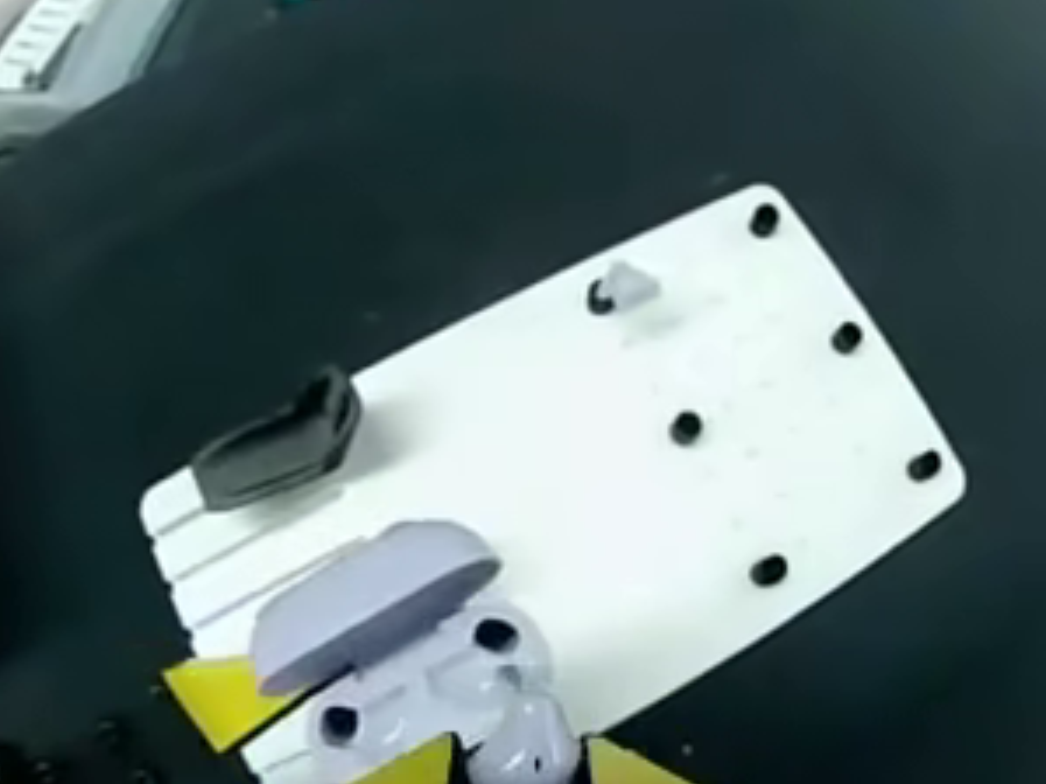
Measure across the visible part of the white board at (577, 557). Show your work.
Physical size ≈ 15.9 cm
Endpoints: (451, 327), (656, 702)
Apparent size = √((656 − 451)² + (702 − 327)²) = 427 px
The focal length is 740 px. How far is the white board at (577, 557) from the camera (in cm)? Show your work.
Distance from the camera = focal length × physical size ÷ apparent size = 740 × 15.9 ÷ 427 = 27.6 cm
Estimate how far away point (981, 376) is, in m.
0.284
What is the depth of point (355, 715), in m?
0.120
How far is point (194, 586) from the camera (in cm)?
25.9
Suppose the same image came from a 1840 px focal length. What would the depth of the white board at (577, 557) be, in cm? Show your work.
Distance from the camera = focal length × physical size ÷ apparent size = 1840 × 15.9 ÷ 427 = 68.5 cm
